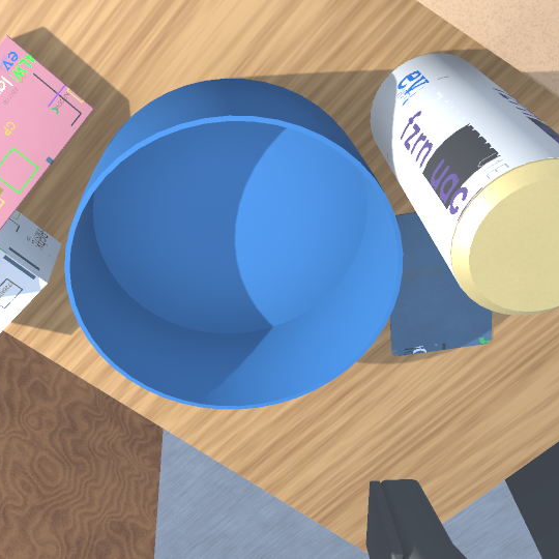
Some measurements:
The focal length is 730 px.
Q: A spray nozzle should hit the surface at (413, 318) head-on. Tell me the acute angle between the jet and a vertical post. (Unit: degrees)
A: 0
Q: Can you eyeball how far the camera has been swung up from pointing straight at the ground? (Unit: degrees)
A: 31
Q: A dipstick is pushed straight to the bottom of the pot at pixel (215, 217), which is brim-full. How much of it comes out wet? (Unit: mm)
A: 56
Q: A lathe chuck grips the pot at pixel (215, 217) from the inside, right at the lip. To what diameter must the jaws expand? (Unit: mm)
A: 136
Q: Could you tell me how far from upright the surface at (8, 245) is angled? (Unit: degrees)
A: 0
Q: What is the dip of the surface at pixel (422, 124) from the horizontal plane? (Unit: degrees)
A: 90
